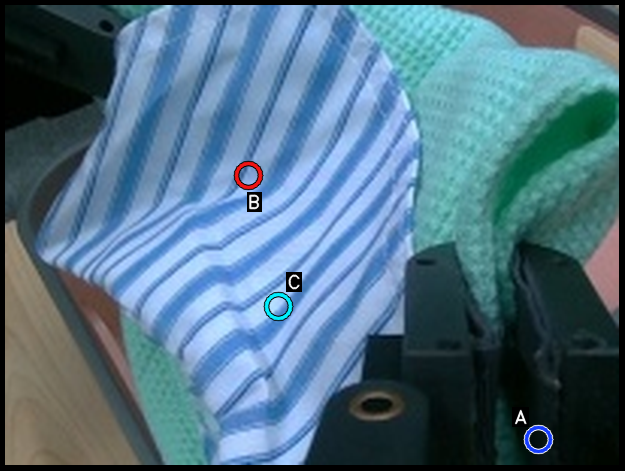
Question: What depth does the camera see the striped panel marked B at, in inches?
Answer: It's 6 inches away.

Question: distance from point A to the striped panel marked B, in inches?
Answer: Close to 4 inches.

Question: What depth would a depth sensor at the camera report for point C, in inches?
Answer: It's about 5 inches away.

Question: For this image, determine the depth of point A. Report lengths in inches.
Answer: 3 inches from the camera.

